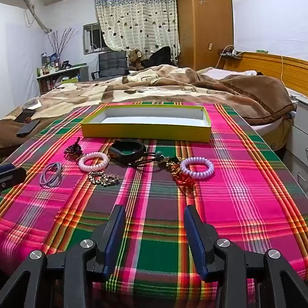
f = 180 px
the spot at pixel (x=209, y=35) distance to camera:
1.77 m
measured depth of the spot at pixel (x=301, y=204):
0.18 m
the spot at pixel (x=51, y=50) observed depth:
2.18 m
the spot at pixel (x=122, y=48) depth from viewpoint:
2.40 m
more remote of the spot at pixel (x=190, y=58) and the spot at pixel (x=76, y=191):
the spot at pixel (x=190, y=58)
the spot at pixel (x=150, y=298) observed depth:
0.11 m
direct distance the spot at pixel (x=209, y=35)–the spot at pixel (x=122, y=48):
1.36 m
